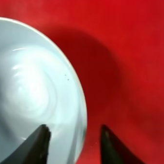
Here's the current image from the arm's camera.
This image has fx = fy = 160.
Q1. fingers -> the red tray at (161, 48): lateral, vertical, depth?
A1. Right: 6.9cm; up: 3.9cm; forward: 4.9cm

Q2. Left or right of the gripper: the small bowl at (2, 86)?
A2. Left

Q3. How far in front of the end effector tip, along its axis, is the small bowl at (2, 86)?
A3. 5.7cm

